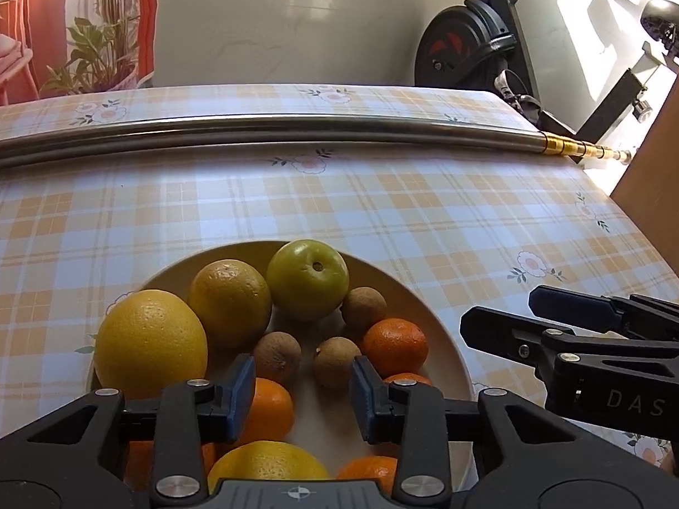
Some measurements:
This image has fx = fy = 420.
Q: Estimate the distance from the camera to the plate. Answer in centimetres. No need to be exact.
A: 20 centimeters
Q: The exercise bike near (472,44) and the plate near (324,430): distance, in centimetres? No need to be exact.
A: 126 centimeters
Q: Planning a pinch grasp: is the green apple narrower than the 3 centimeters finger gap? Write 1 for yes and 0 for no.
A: 0
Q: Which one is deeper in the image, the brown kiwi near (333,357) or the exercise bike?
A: the exercise bike
